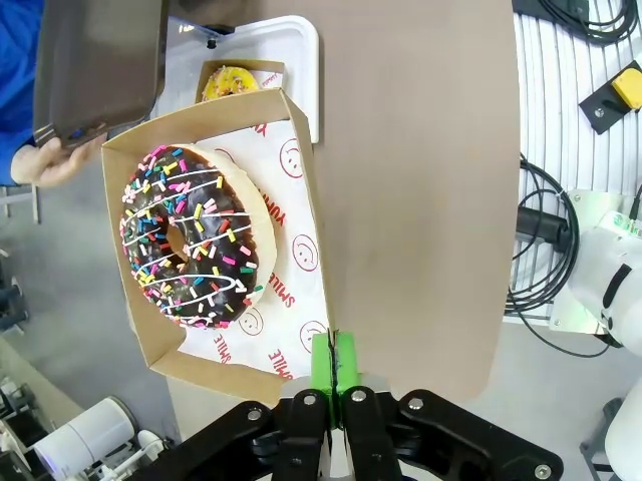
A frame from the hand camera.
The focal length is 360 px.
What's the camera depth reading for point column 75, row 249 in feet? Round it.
7
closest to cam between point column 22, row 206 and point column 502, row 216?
point column 502, row 216
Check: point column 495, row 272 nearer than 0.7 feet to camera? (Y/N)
N
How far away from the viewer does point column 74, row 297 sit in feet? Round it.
8
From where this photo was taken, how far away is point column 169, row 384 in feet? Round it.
7
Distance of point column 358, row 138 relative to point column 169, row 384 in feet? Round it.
7
